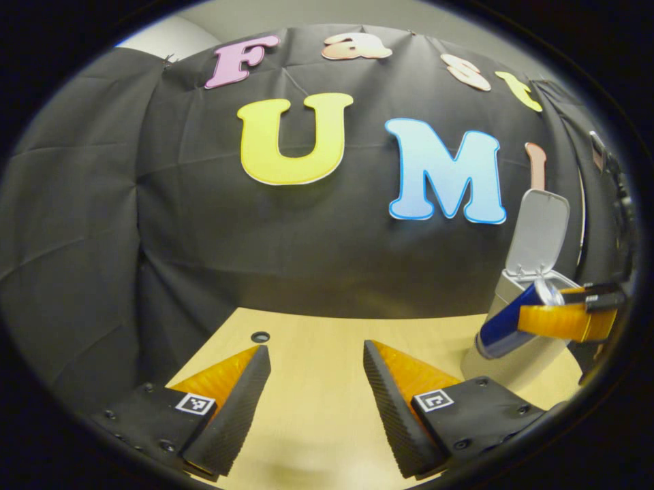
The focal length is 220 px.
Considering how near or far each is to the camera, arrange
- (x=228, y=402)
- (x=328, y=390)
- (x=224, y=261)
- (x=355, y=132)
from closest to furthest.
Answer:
(x=228, y=402)
(x=328, y=390)
(x=355, y=132)
(x=224, y=261)

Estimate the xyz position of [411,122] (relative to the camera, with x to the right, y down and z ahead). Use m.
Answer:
(0.235, -0.380, 0.476)

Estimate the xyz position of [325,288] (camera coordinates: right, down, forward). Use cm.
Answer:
(-0.2, 14.6, 62.8)

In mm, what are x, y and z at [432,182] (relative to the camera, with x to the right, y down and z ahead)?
(277, -188, 503)

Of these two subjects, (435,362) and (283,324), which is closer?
(435,362)

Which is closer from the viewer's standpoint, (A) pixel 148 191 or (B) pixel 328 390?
(B) pixel 328 390

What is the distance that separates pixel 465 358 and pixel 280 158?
797 millimetres

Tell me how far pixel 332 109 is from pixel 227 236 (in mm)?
531

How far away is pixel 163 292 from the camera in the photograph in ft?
2.35

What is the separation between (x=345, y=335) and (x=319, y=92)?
32.36 inches

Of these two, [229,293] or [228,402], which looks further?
[229,293]

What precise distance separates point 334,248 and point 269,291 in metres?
0.27

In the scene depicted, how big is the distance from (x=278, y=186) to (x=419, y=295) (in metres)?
0.54

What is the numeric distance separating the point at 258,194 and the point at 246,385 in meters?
0.58

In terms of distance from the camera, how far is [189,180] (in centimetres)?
59.2

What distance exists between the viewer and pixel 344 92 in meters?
0.49

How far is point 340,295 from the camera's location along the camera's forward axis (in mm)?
626

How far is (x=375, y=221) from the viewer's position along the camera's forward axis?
1.823ft

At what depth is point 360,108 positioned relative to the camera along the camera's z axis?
1.621 ft

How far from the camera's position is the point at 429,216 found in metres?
0.52

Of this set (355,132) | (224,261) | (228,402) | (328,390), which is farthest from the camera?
(224,261)

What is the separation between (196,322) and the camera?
28.81 inches

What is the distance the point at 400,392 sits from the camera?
0.241 feet
